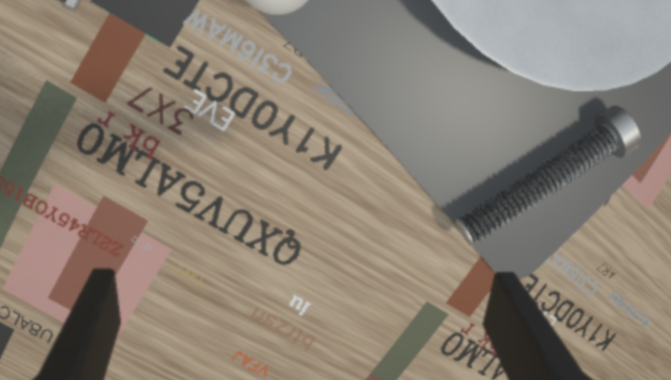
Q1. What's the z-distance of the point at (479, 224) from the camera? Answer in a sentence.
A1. It's roughly 8.7 inches from the lens.

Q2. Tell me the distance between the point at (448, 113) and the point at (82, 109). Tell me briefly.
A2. Roughly 4.9 inches in a straight line.

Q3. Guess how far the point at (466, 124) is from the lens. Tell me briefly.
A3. Approximately 8.8 inches.

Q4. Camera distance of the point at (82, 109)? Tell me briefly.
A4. 7.7 inches.

